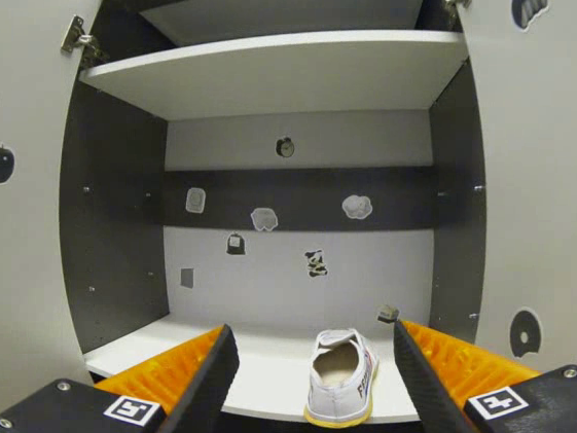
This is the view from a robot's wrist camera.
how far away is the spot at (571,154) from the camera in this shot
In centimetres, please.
About 12.6 cm
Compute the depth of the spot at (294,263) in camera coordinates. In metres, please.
About 0.582 m
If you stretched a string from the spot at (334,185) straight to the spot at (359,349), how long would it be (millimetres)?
About 323 mm
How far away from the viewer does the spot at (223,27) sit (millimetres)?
About 490 mm
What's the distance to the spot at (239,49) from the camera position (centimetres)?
About 30.5 cm
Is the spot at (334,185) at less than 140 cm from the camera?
Yes
